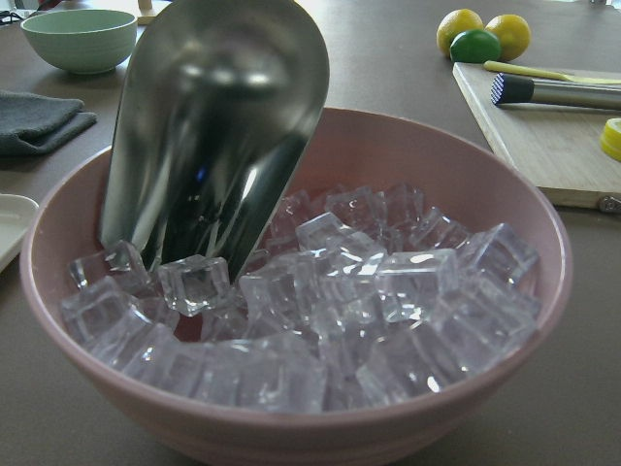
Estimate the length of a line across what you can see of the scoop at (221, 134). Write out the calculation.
Real span ≈ 9.0 cm
Endpoints: (117, 114), (303, 151)
Span in pixels = √((303 - 117)² + (151 - 114)²) = 190 px
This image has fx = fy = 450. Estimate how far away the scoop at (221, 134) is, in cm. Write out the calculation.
Depth = focal length · real span / span in pixels = 450 · 9.0 / 190 = 21.3 cm
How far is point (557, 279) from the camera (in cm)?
16.6
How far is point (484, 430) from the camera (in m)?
0.209
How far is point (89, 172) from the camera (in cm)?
20.6
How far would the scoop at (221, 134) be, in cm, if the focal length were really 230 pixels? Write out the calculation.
Depth = focal length · real span / span in pixels = 230 · 9.0 / 190 = 10.9 cm
